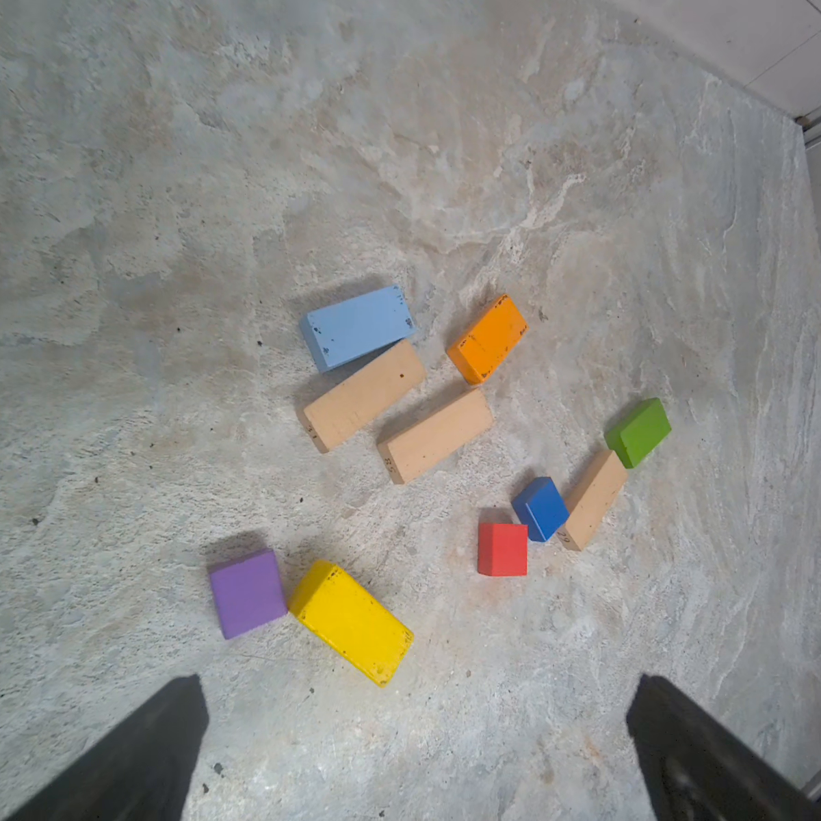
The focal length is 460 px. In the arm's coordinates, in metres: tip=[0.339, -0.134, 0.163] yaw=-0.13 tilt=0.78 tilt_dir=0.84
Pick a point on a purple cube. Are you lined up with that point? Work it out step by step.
Purple cube: pixel (247, 583)
Where the gripper would land if lowered vertically: (264, 598)
Error right in the image ≈ -0.009 m
Error up in the image ≈ 0.007 m
Image right, in the arm's axes = (cos(yaw), sin(yaw)) = (cos(-0.13), sin(-0.13)) = (0.992, -0.130)
Image up, in the arm's axes = (-sin(yaw), cos(yaw)) = (0.130, 0.992)
Move = error right * image right + error up * image up = -0.009 * (0.992, -0.130) + 0.007 * (0.130, 0.992) = (-0.008, 0.008) m
New position = tip + move = (0.339, -0.134) + (-0.008, 0.008) = (0.331, -0.126) m
Distance to move = sqrt((-0.008)^2 + 0.008^2) = 0.011 m
Lined up (within 0.02 m)? 0.011 < 0.02, so yes
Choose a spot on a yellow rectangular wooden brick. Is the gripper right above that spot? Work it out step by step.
Yellow rectangular wooden brick: pixel (334, 605)
Where the gripper would land if lowered vertically: (264, 598)
Error right in the image ≈ 0.029 m
Error up in the image ≈ -0.004 m
Image right, in the arm's axes = (cos(yaw), sin(yaw)) = (cos(-0.13), sin(-0.13)) = (0.992, -0.130)
Image up, in the arm's axes = (-sin(yaw), cos(yaw)) = (0.130, 0.992)
Move = error right * image right + error up * image up = 0.029 * (0.992, -0.130) + (-0.004) * (0.130, 0.992) = (0.028, -0.008) m
New position = tip + move = (0.339, -0.134) + (0.028, -0.008) = (0.367, -0.142) m
Distance to move = sqrt(0.028^2 + (-0.008)^2) = 0.029 m
Lined up (within 0.02 m)? 0.029 >= 0.02, so no
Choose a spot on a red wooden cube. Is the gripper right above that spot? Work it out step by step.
Red wooden cube: pixel (503, 540)
Where the gripper would land if lowered vertically: (264, 598)
Error right in the image ≈ 0.144 m
Error up in the image ≈ 0.020 m
Image right, in the arm's axes = (cos(yaw), sin(yaw)) = (cos(-0.13), sin(-0.13)) = (0.992, -0.130)
Image up, in the arm's axes = (-sin(yaw), cos(yaw)) = (0.130, 0.992)
Move = error right * image right + error up * image up = 0.144 * (0.992, -0.130) + 0.020 * (0.130, 0.992) = (0.145, 0.001) m
New position = tip + move = (0.339, -0.134) + (0.145, 0.001) = (0.484, -0.133) m
Distance to move = sqrt(0.145^2 + 0.001^2) = 0.145 m
Lined up (within 0.02 m)? 0.145 >= 0.02, so no
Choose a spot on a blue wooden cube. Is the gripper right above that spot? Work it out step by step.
Blue wooden cube: pixel (539, 505)
Where the gripper would land if lowered vertically: (264, 598)
Error right in the image ≈ 0.174 m
Error up in the image ≈ 0.040 m
Image right, in the arm's axes = (cos(yaw), sin(yaw)) = (cos(-0.13), sin(-0.13)) = (0.992, -0.130)
Image up, in the arm's axes = (-sin(yaw), cos(yaw)) = (0.130, 0.992)
Move = error right * image right + error up * image up = 0.174 * (0.992, -0.130) + 0.040 * (0.130, 0.992) = (0.178, 0.017) m
New position = tip + move = (0.339, -0.134) + (0.178, 0.017) = (0.517, -0.117) m
Distance to move = sqrt(0.178^2 + 0.017^2) = 0.179 m
Lined up (within 0.02 m)? 0.179 >= 0.02, so no
